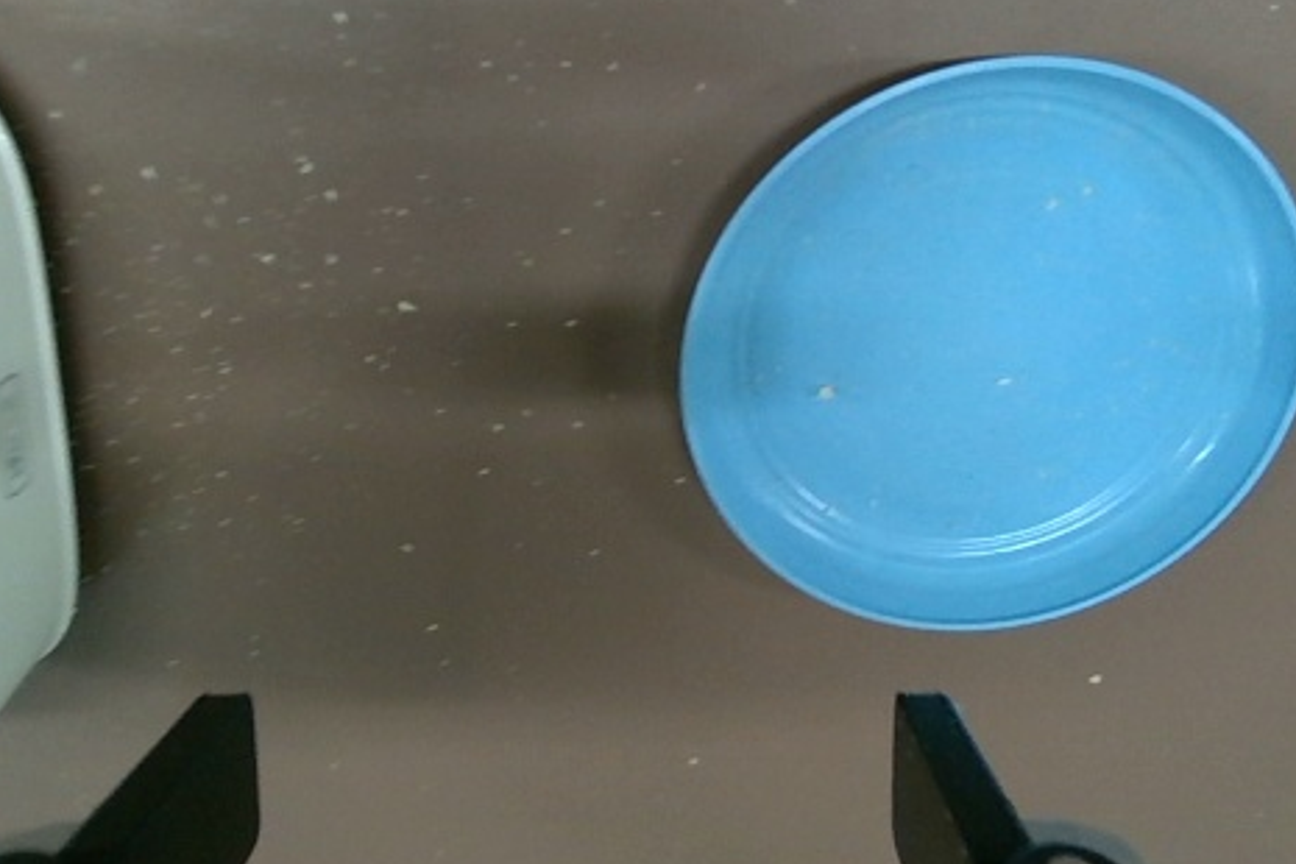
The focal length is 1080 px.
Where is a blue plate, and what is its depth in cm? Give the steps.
Position in the image: (1001, 338)
Endpoints: (707, 489), (1288, 198)
Apparent size = sqrt((1288 - 707)^2 + (489 - 198)^2) = 650 px
Real size ≈ 19.7 cm
Distance = focal length * real size / apparent size = 1080 * 19.7 / 650 = 32.7 cm
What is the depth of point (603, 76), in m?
0.325
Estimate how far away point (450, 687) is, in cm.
41.2
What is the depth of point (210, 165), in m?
0.332
